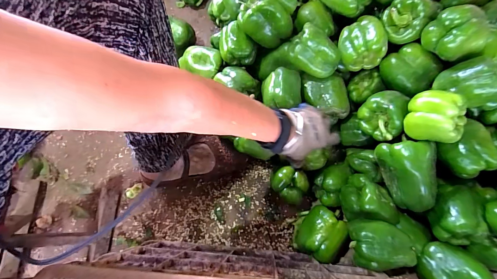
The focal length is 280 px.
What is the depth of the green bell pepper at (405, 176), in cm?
48.1
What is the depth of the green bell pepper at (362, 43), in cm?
52.5
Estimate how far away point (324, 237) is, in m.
0.523
